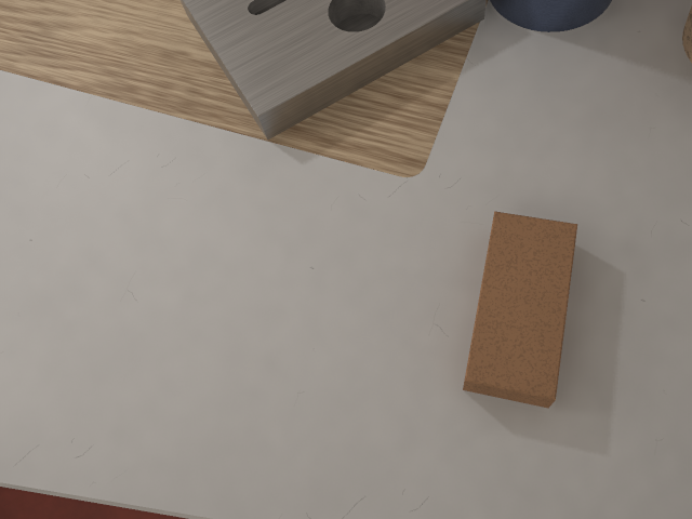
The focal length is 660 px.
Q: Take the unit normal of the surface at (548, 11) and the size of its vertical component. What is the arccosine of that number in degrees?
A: 89
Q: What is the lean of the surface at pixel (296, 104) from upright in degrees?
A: 0
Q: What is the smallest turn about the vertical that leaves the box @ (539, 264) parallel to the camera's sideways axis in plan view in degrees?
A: 76
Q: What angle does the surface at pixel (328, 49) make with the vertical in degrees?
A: 90
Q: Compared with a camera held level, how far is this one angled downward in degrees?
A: 66
